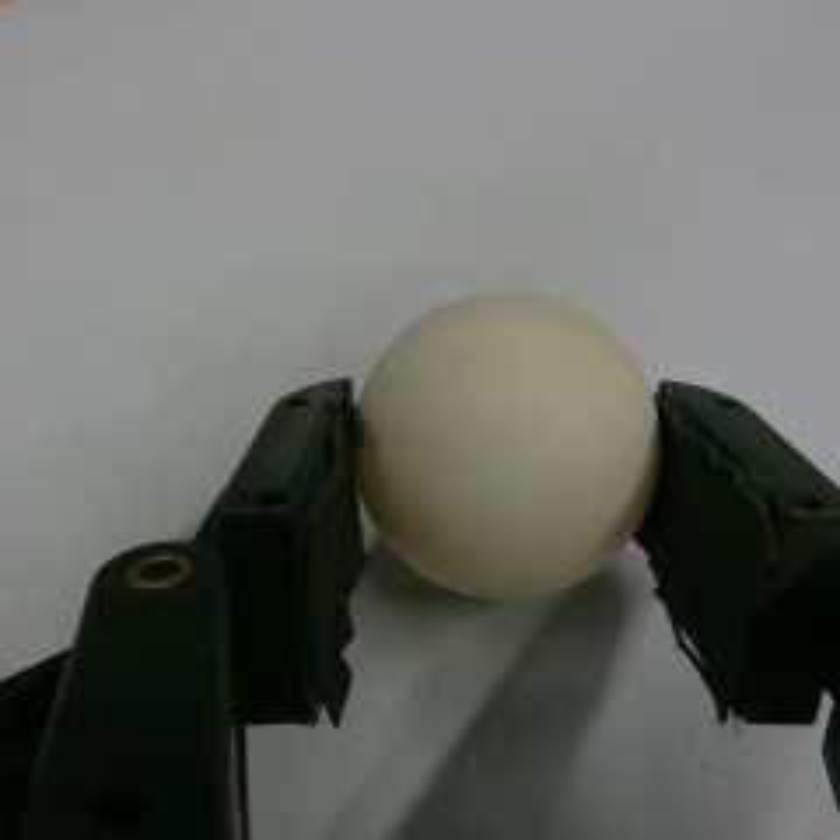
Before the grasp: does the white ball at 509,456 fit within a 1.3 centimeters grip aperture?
no

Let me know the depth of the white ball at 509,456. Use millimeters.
75 millimeters

